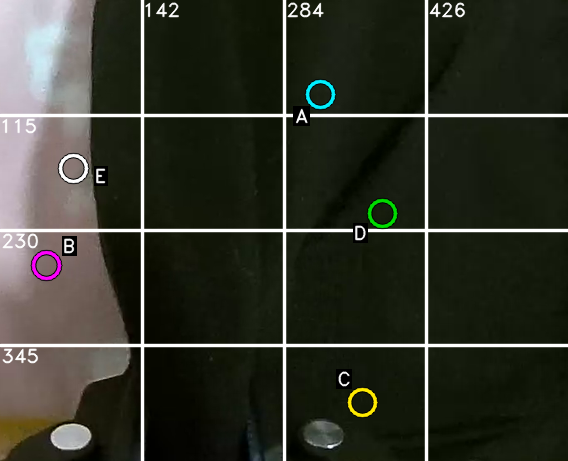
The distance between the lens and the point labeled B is 178 millimeters.
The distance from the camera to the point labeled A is 202 millimeters.
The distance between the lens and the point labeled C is 212 millimeters.
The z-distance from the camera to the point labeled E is 183 millimeters.
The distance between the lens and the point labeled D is 220 millimeters.
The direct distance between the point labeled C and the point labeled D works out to 82 millimeters.
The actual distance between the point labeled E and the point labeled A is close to 102 millimeters.
